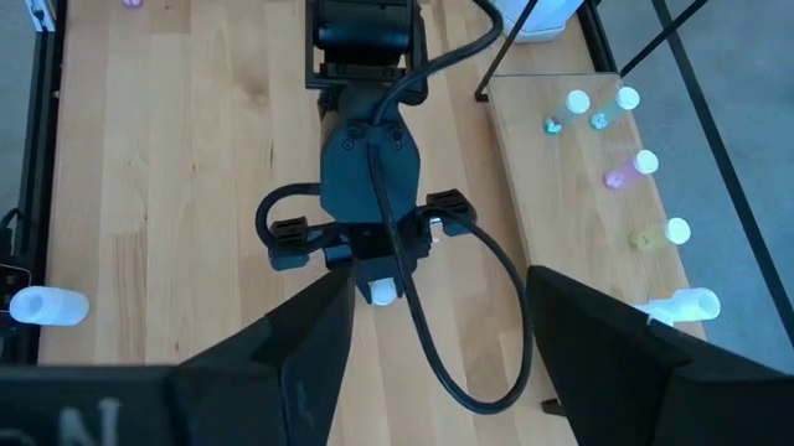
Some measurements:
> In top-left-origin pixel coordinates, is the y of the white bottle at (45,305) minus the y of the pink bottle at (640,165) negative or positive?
positive
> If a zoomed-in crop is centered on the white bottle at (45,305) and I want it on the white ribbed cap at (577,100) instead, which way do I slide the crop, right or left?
right
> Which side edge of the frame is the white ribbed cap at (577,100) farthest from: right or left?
left
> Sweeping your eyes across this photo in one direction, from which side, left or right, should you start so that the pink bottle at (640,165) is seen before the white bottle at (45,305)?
right
